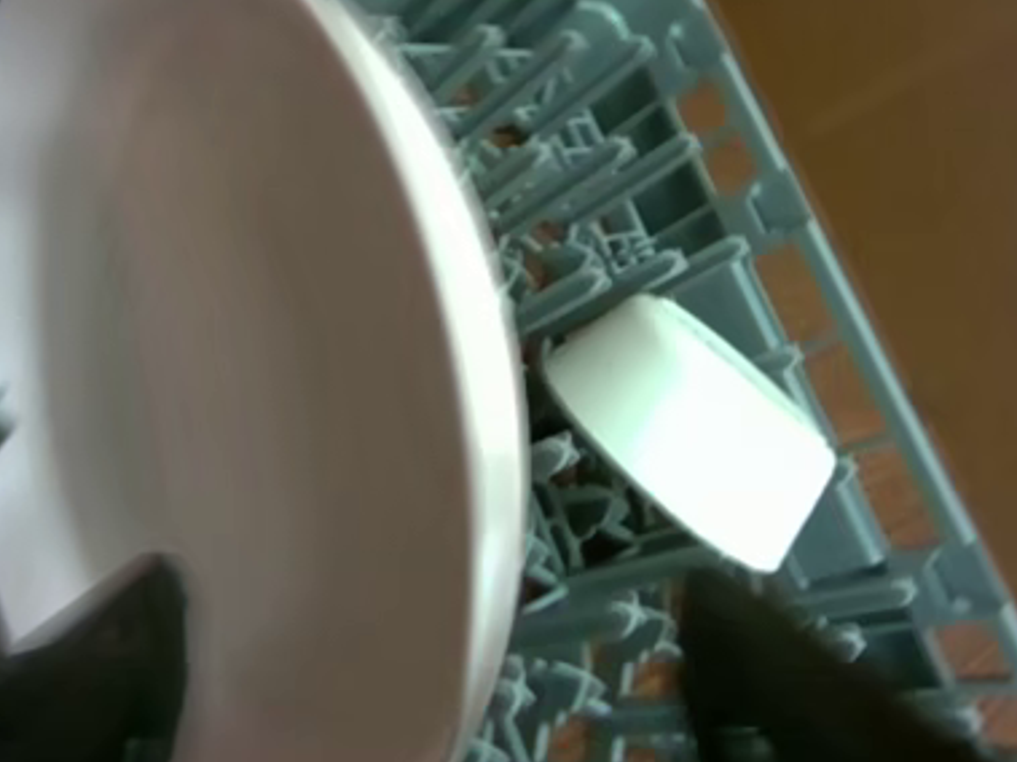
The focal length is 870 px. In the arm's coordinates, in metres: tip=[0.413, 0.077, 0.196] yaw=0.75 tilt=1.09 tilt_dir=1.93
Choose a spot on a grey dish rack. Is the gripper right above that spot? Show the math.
Grey dish rack: pixel (538, 9)
Spot straight below the gripper: (13, 709)
Gap right in the picture ~ 0.164 m
Gap up in the picture ~ 0.327 m
Picture right, in the arm's axes = (cos(yaw), sin(yaw)) = (cos(0.75), sin(0.75)) = (0.732, 0.682)
Picture up, in the arm's axes = (-sin(yaw), cos(yaw)) = (-0.682, 0.732)
Move = gap right * picture right + gap up * picture up = 0.164 * (0.732, 0.682) + 0.327 * (-0.682, 0.732) = (-0.103, 0.351) m
New position = tip + move = (0.413, 0.077) + (-0.103, 0.351) = (0.310, 0.428) m
Distance to move = sqrt((-0.103)**2 + 0.351**2) = 0.366 m
Lined up (within 0.02 m)? 0.366 >= 0.02, so no
